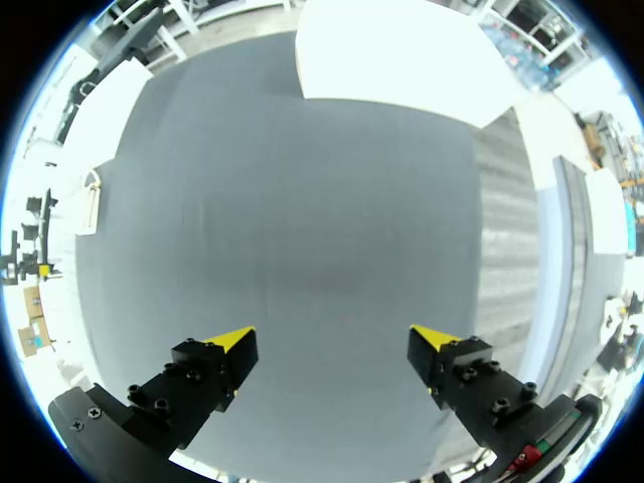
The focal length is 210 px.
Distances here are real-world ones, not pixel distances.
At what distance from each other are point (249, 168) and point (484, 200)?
0.431 metres

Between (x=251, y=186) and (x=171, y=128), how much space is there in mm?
290

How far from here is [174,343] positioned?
32.3cm

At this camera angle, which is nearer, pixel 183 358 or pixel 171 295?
pixel 183 358

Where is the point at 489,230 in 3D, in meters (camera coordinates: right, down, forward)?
(0.296, -0.037, 0.324)

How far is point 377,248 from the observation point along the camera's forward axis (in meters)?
0.323

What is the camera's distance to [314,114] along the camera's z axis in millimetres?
323

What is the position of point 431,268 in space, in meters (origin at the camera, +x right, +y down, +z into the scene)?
(0.161, 0.028, 0.323)

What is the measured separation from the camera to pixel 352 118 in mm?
323

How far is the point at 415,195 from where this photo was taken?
1.060ft

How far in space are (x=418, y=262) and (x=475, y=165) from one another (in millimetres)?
231

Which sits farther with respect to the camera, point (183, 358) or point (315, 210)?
point (315, 210)

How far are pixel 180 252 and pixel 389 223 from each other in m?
0.371

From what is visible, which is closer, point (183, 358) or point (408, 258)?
point (183, 358)

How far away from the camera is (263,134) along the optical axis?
0.323 meters

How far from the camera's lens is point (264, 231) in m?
0.322

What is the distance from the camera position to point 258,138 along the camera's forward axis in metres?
0.323

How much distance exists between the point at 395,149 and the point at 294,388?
455 mm

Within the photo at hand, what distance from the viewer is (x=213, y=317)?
0.322m

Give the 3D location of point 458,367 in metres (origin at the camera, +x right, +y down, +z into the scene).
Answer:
(0.048, 0.045, 0.063)

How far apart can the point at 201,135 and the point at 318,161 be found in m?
0.253
